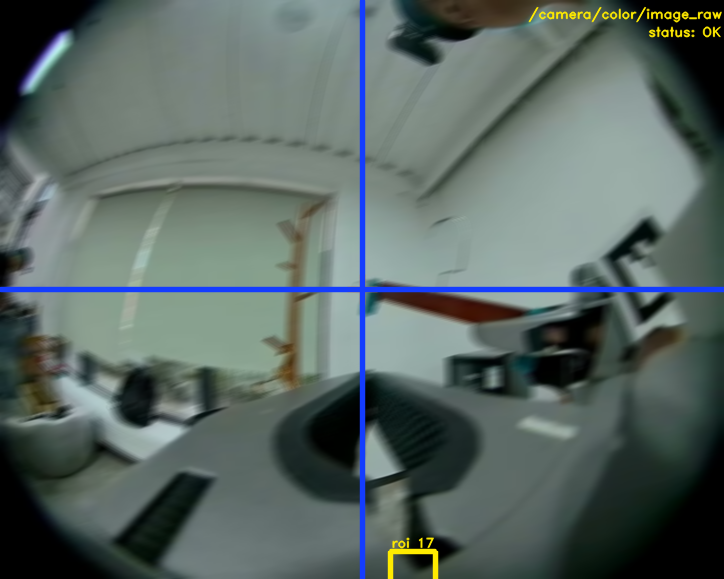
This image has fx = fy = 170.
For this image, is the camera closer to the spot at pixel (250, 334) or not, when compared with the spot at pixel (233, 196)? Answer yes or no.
Yes.
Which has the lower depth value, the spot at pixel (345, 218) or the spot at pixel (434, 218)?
spot at pixel (345, 218)
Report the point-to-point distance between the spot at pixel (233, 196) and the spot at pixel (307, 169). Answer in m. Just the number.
0.8
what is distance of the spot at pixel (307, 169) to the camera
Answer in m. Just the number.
1.4
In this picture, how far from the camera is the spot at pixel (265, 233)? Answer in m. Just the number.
1.3
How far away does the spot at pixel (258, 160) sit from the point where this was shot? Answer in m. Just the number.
1.2
